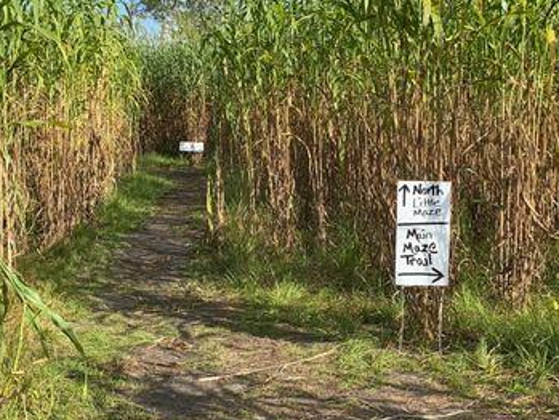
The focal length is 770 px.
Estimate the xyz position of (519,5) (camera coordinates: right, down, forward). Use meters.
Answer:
(1.17, -1.00, 3.66)

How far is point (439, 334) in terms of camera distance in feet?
11.4

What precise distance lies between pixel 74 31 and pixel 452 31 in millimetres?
3688

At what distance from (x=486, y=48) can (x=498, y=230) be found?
1096 millimetres

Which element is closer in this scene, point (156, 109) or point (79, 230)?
point (79, 230)

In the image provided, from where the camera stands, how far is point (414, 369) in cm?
334

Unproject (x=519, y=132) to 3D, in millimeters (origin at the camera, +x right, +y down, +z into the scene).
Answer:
(1206, -390, 3784)

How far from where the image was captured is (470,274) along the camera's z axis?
4238mm

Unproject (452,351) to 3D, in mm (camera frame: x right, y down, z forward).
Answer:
(798, 653, 3512)

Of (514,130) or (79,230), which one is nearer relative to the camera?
(514,130)

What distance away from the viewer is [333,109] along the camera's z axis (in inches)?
219

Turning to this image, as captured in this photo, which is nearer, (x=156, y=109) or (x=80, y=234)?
(x=80, y=234)

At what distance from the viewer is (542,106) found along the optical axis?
386 cm

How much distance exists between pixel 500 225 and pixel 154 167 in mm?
10530

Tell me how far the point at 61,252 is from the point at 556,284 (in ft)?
11.8

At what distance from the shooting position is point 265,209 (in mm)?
5933

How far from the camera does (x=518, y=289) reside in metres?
3.87

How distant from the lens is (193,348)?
12.3 ft

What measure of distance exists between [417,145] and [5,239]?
6.32ft

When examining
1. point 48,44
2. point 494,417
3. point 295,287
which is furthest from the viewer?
point 48,44

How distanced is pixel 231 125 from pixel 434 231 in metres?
3.19

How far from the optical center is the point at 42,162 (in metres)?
6.16

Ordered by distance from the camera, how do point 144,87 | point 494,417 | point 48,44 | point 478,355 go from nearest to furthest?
point 494,417 → point 478,355 → point 48,44 → point 144,87
